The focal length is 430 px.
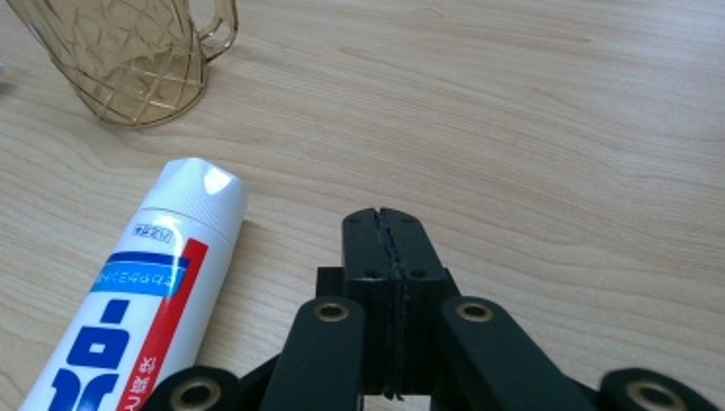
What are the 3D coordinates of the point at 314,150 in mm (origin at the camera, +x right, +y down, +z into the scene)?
(-24, -27, 214)

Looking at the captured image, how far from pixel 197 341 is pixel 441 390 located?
0.098 metres

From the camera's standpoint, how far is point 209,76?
0.829 feet

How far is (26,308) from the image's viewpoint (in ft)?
0.539

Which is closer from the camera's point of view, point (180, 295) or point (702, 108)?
point (180, 295)

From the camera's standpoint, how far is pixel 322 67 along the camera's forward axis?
0.255m

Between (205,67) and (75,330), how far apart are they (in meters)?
0.165

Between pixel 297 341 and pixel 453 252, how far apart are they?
0.411 ft

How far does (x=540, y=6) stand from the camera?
0.951 ft

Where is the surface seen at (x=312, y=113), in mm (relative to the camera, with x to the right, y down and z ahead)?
(-27, -50, 230)

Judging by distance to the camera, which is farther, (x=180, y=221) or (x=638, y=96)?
(x=638, y=96)

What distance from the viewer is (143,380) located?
4.81 inches

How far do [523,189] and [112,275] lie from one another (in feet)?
0.561

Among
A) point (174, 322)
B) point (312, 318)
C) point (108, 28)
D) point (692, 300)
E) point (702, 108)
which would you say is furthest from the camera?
point (702, 108)

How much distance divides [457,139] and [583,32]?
0.423 feet

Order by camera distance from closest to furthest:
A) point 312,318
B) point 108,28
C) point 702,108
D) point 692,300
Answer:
point 312,318 → point 692,300 → point 108,28 → point 702,108

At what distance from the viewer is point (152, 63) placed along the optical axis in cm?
20.9

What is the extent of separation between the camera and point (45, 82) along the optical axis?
25.3 centimetres

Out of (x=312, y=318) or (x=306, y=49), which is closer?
(x=312, y=318)

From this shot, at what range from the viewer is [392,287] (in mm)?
79

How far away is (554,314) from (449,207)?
61mm

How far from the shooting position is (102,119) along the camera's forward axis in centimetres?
22.4

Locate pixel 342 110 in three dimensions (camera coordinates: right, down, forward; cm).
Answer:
(-1.1, -5.2, 23.2)
